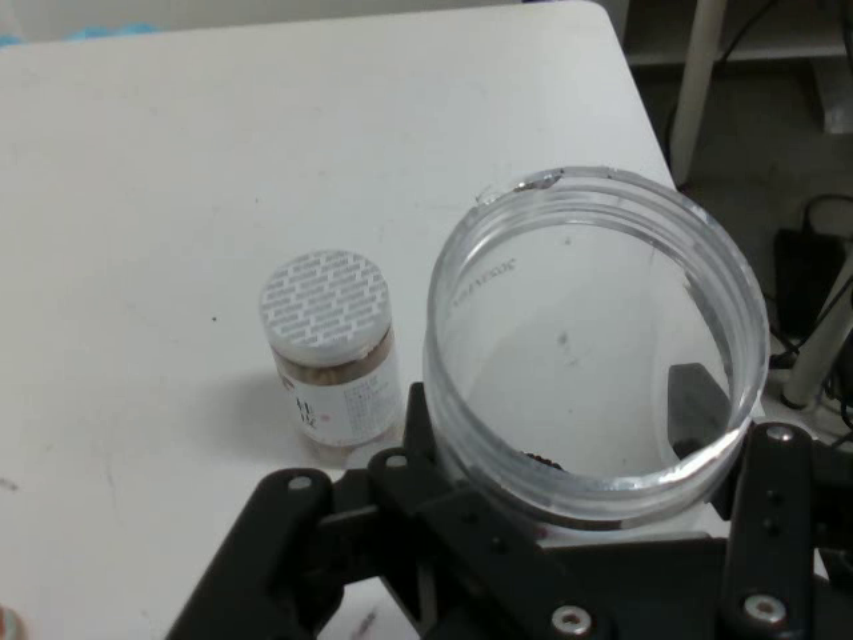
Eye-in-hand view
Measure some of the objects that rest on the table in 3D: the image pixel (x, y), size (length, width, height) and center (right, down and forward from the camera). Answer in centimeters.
small jar with lid: [325, 315]; [6.2, 6.0, 11.8]; [-4.7, 2.8, 43.6] cm

